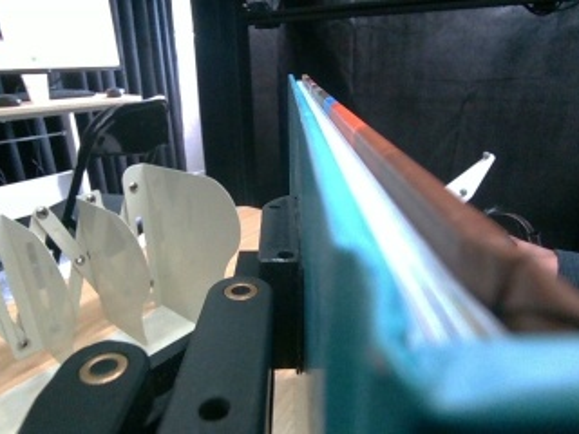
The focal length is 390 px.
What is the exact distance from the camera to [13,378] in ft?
1.153

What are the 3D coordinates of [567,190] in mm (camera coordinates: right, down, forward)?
(743, -70, 1062)

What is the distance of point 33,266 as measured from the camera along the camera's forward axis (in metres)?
0.300

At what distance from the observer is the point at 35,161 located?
1895mm

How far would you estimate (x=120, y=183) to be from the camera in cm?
229.5

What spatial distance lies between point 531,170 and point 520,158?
0.045 metres

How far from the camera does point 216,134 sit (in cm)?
156.7

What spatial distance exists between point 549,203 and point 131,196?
1124 millimetres

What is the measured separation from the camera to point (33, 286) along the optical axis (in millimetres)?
316

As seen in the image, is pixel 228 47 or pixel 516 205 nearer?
pixel 516 205

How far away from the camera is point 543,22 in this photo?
0.998 m

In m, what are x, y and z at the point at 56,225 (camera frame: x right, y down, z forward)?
(-0.208, 0.007, 0.346)

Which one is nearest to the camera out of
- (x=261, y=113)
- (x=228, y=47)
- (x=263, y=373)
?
(x=263, y=373)

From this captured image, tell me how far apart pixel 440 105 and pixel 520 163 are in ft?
0.936

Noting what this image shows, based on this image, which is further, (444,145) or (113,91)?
(113,91)

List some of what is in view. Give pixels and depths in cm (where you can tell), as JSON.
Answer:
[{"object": "book", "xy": [368, 245]}, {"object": "rack", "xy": [78, 263], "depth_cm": 37.0}]

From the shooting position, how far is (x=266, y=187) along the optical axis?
1739 mm

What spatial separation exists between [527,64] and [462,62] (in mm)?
169
